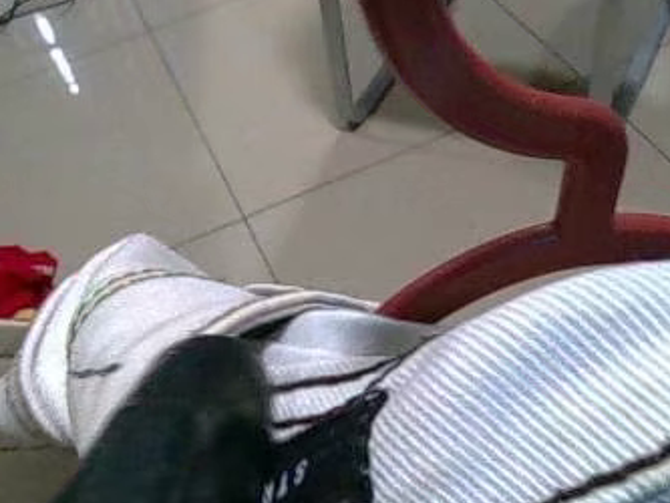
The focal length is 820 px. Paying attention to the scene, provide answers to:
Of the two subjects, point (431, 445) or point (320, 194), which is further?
point (320, 194)

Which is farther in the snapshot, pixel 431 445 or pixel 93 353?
pixel 93 353

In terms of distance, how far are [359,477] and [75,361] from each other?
0.079 m

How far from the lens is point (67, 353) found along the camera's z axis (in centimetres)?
13.7

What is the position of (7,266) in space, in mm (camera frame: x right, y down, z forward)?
(-425, 21, 1052)

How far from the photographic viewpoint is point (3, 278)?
103.6 centimetres

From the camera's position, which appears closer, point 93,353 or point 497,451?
point 497,451

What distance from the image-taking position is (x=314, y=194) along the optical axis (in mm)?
1108

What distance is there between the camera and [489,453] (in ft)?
0.209

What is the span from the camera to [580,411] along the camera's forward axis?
0.062 m

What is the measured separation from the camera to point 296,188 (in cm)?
111.7

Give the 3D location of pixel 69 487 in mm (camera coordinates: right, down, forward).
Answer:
(-22, 20, 67)

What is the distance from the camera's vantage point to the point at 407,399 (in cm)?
7.0

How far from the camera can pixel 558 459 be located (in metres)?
0.061

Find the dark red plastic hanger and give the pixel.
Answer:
(497, 107)

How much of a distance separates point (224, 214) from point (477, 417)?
105.6 centimetres

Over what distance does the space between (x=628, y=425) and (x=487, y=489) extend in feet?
0.039
